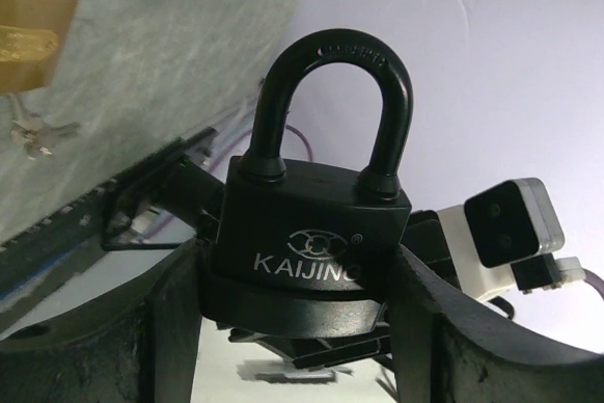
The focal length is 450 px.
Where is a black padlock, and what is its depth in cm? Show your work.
Pixel: (314, 217)
Edge pixels: (285, 335), (357, 31)
Apparent size = sqrt((357 - 285)^2 + (335 - 31)^2) = 312 px
True size ≈ 8.4 cm
Distance = focal length * true size / apparent size = 450 * 8.4 / 312 = 12.1 cm
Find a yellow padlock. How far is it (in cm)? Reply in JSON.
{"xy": [0, 15], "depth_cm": 18.1}
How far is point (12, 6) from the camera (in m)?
0.18
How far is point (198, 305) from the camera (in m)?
0.12
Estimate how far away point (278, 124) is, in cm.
11.6
